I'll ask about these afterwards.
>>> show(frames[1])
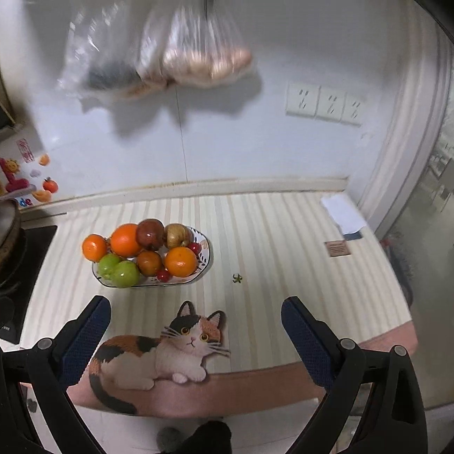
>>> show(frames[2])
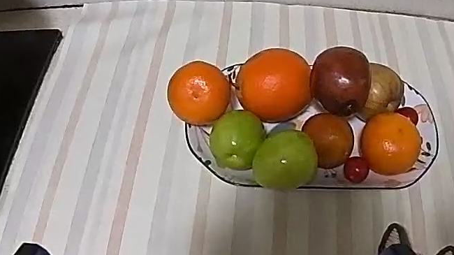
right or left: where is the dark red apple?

right

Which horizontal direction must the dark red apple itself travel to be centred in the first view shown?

right

